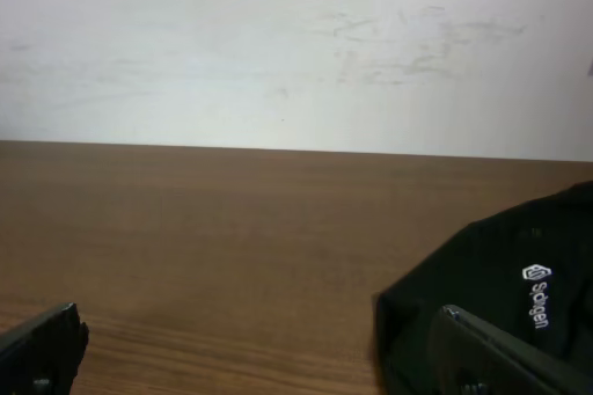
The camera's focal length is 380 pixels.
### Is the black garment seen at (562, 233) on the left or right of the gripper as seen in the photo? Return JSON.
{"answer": "right"}

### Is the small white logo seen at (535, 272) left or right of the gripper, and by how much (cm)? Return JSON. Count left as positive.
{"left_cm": -25.2}

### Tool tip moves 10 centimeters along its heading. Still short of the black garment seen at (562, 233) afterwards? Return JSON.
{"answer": true}

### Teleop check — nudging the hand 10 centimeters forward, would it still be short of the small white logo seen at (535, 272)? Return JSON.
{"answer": true}

